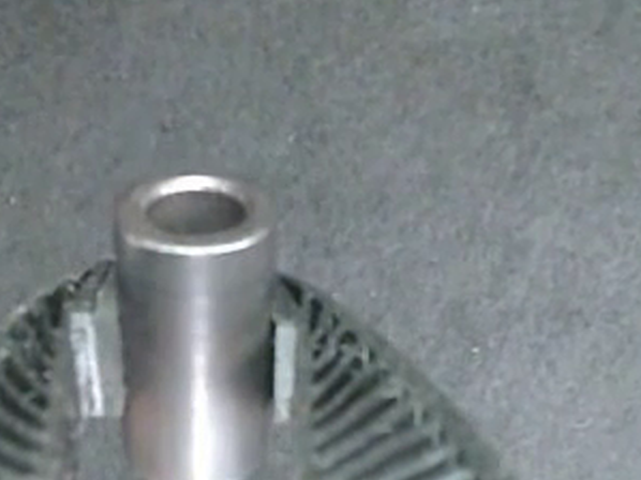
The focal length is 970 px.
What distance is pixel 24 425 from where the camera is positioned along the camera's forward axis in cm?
9.8

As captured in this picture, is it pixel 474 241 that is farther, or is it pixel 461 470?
pixel 474 241

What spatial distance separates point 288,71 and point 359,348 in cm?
8.7

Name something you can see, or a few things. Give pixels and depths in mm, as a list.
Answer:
- sleeve (196, 288): 113 mm

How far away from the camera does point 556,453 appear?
0.737 ft

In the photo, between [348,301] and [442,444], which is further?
[348,301]

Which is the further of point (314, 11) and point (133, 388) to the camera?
point (314, 11)

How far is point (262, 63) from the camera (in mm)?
187

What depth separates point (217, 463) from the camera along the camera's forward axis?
127 millimetres

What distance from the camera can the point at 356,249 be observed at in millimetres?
203

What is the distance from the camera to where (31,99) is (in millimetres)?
184

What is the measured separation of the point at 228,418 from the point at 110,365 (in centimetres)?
1.6

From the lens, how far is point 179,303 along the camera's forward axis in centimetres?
11.4

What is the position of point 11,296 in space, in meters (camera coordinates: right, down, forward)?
(-0.063, 0.012, 0.197)

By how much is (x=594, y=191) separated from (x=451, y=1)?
0.05m

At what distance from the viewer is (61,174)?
190mm

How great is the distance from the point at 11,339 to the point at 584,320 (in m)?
0.14

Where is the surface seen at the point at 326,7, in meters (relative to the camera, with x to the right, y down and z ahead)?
(0.001, -0.045, 0.185)
